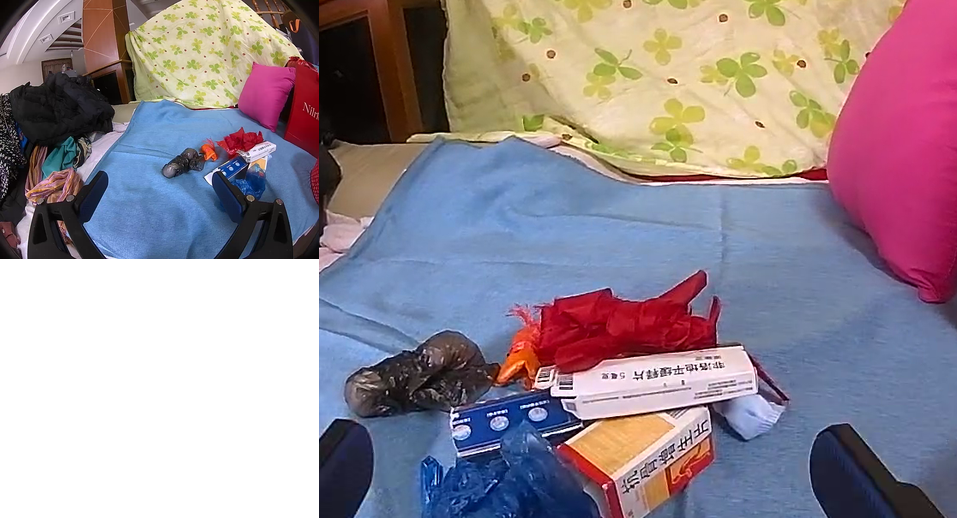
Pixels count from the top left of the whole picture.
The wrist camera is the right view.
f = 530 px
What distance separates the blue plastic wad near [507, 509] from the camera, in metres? Roughly 0.239 metres.
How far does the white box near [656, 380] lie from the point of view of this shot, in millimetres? Roughly 291 millimetres.
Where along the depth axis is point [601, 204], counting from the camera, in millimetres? Point [601, 204] sits about 776 millimetres away.
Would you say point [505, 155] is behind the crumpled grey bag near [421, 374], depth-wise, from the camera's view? yes
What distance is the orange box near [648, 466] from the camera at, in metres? That's 0.273 metres.
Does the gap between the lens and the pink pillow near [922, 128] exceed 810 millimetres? no
